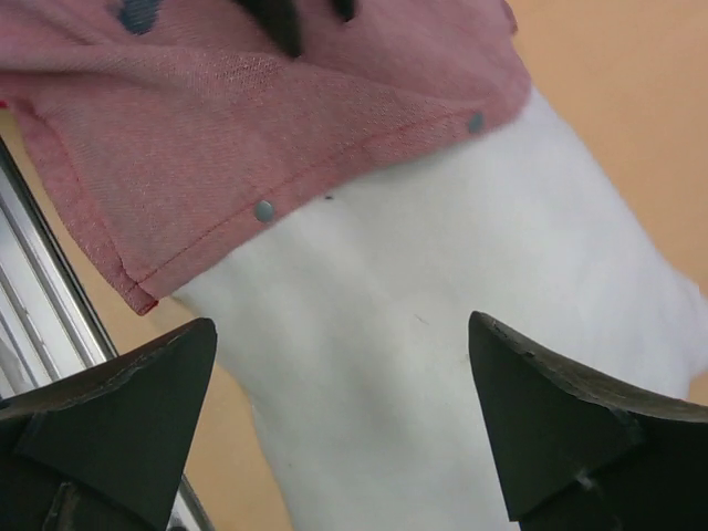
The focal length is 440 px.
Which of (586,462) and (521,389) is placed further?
(521,389)

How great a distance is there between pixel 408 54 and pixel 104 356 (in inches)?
13.42

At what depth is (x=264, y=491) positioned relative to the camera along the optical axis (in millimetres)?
354

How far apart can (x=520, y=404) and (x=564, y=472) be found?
2.2 cm

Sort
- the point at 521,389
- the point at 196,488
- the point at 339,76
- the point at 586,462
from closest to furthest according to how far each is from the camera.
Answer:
the point at 586,462
the point at 521,389
the point at 339,76
the point at 196,488

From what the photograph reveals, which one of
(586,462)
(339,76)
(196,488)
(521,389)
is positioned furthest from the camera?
(196,488)

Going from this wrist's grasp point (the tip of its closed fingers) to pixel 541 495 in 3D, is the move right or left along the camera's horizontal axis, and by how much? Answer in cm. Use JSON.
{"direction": "right", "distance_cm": 4.4}

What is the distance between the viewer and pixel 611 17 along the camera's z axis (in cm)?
43.4

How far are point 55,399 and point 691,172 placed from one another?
0.501 meters

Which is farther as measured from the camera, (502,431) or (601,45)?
(601,45)

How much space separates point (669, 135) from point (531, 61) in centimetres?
14.7

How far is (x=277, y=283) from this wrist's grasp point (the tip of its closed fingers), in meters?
0.133

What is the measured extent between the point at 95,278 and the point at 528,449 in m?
0.397

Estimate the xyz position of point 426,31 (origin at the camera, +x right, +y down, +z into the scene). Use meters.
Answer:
(0.042, -0.141, 0.264)

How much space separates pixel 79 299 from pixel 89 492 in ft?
1.186

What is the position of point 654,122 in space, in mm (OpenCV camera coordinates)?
(282, -135, 413)

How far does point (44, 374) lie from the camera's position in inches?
14.60

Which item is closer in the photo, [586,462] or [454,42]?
[586,462]

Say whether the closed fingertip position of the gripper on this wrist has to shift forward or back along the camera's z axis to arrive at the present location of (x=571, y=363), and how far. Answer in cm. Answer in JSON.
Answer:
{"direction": "back", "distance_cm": 5.2}

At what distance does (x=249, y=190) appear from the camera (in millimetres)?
266

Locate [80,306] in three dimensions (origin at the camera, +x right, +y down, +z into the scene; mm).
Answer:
(-243, 37, 382)

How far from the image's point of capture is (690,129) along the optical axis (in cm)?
41.2

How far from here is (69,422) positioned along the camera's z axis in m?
0.074

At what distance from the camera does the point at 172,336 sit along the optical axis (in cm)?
12.1

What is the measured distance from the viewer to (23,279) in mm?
386

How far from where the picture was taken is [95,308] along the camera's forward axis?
38.2 cm

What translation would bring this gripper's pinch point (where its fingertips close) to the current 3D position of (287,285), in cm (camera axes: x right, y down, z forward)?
(-3.9, -0.6, 12.6)
